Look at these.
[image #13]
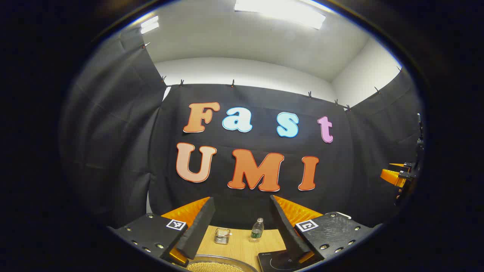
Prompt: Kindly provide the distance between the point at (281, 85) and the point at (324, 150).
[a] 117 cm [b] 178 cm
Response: [b] 178 cm

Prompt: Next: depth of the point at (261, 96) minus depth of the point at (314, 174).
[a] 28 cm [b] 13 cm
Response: [a] 28 cm

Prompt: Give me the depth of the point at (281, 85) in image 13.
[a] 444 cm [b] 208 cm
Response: [b] 208 cm

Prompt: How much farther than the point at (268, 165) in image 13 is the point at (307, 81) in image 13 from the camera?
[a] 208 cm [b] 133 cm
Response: [b] 133 cm

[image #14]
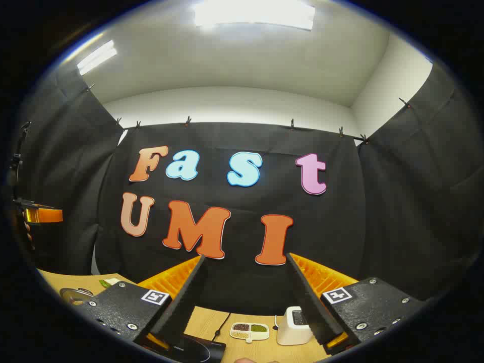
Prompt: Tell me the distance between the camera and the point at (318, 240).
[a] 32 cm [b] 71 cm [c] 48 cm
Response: [b] 71 cm

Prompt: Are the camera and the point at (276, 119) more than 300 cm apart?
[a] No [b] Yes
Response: [a] No

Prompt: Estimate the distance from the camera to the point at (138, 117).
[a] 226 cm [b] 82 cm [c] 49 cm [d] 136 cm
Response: [a] 226 cm

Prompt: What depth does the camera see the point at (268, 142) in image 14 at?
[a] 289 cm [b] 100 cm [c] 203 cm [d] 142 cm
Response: [b] 100 cm

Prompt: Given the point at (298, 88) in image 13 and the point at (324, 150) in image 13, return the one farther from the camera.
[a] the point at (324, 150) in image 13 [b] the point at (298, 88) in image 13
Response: [b] the point at (298, 88) in image 13

